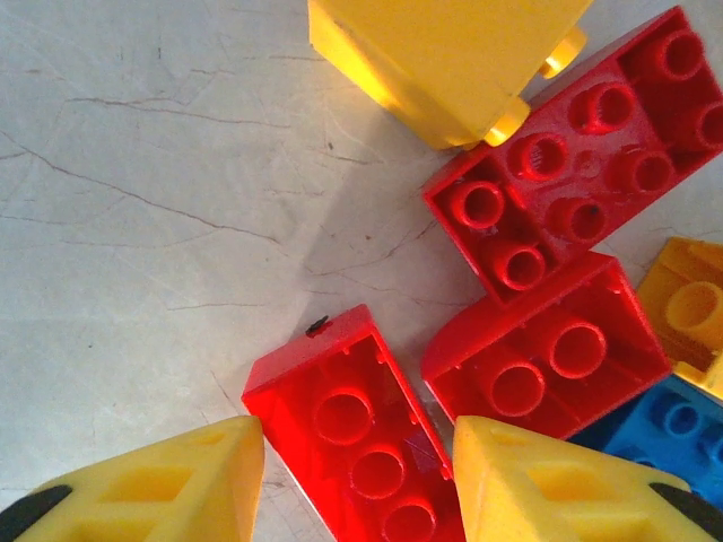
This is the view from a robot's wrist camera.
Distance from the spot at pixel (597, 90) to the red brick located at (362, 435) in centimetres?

Around 8.5 cm.

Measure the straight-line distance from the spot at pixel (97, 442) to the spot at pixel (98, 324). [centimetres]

Around 3.2 cm.

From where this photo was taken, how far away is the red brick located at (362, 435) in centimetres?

Around 9.7 cm.

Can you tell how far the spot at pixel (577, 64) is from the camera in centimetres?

Around 10.5 cm.

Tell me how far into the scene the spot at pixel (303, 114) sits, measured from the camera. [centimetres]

Around 10.3 cm.

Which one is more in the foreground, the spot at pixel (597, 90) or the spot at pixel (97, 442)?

The spot at pixel (597, 90).

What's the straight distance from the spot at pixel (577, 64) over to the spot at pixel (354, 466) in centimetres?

Around 10.7 cm.

